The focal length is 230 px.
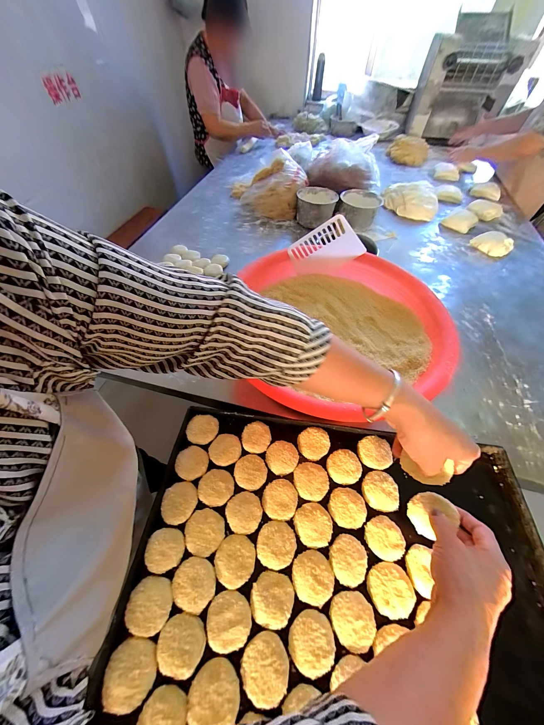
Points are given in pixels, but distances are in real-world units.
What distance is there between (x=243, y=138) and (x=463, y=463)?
73.75 inches

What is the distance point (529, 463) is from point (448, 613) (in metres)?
0.378

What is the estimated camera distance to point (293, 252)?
0.550 meters

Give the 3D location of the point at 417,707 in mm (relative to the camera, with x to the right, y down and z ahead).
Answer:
(112, 266, 178)

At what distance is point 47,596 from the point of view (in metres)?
0.164

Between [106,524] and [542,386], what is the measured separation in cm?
82.8

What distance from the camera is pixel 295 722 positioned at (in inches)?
7.03

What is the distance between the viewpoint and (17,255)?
5.16 inches

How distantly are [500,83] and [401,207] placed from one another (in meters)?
1.058

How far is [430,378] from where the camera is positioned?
0.379 meters

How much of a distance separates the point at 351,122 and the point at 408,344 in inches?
66.58

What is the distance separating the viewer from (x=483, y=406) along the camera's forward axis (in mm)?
492

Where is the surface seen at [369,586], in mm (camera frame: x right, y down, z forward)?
(142, 326, 337)

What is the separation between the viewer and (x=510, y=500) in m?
0.396

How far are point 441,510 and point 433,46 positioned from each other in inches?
89.00

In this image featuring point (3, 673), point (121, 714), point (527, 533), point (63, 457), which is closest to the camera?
point (3, 673)

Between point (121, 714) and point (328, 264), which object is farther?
point (328, 264)

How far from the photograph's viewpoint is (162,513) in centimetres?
36.9

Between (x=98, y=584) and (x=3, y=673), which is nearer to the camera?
(x=3, y=673)

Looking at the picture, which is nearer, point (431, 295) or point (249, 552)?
point (249, 552)

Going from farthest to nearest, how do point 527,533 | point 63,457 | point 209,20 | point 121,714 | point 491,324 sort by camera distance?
point 209,20, point 491,324, point 527,533, point 121,714, point 63,457

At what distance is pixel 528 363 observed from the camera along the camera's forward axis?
1.815 feet

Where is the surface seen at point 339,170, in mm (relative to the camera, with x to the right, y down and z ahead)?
(255, -728, 874)
